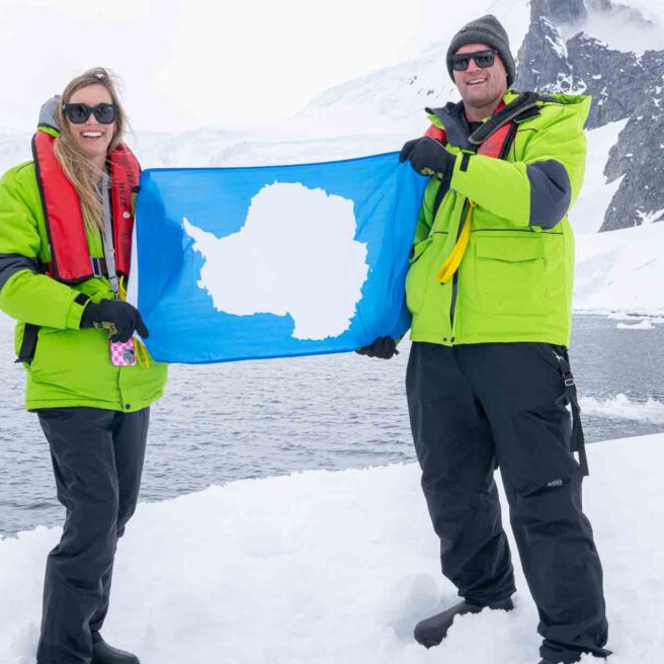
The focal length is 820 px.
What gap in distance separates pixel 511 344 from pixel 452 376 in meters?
0.30

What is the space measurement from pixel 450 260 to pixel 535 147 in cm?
56

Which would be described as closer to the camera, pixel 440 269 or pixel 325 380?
pixel 440 269

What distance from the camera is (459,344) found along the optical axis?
324 cm

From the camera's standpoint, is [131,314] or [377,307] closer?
[131,314]

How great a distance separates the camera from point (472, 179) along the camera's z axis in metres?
2.97

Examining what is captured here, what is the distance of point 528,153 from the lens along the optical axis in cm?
316

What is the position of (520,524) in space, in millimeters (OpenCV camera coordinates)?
(704, 715, 3097)

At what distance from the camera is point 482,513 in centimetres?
347

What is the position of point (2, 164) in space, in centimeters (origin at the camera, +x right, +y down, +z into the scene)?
(-3093, -1582, 7890)

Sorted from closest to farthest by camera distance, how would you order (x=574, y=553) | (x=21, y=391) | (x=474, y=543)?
(x=574, y=553), (x=474, y=543), (x=21, y=391)

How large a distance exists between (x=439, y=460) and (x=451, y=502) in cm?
19

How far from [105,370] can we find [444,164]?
4.90 feet

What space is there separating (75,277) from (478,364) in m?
1.56

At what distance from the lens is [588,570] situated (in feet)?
9.78

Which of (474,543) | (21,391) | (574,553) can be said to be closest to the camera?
(574,553)

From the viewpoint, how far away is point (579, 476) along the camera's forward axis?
3.09 metres

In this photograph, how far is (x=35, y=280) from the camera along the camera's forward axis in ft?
9.86

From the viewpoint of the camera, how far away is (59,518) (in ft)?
38.9

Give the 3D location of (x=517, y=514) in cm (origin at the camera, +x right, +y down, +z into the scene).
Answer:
(70, 68, 311)

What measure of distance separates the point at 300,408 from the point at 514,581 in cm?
1574

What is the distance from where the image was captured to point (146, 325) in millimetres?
3569

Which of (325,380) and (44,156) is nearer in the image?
(44,156)
